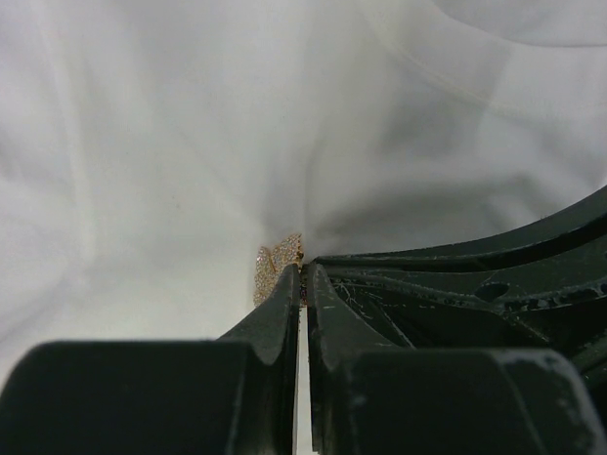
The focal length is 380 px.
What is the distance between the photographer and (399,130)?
0.554 feet

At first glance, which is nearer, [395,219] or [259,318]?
[259,318]

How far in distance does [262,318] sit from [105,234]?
107 mm

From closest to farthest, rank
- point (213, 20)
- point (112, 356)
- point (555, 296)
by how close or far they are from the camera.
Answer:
point (112, 356)
point (555, 296)
point (213, 20)

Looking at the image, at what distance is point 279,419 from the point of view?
5.7 centimetres

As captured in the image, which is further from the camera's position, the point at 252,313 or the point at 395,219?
the point at 395,219

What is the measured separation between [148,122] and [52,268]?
0.249 ft

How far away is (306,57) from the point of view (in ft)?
0.529

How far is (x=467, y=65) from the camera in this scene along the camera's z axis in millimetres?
166

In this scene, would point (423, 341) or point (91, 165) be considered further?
point (91, 165)

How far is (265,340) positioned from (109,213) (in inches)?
4.62

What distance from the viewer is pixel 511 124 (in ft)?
0.564

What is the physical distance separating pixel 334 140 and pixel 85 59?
107 mm

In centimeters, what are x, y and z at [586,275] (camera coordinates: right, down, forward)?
(6.8, 1.2, 9.0)

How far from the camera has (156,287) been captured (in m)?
0.171

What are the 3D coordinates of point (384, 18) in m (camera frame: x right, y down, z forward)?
(0.034, -0.089, 0.161)

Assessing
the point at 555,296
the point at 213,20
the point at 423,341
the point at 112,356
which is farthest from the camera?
the point at 213,20

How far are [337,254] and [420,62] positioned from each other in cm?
9.2

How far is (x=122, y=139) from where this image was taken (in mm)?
161

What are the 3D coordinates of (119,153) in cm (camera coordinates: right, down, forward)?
(-7.7, -3.1, 16.2)

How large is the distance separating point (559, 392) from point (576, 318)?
0.078m

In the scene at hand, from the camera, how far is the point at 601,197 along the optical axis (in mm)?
115

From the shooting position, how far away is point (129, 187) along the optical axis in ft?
0.539
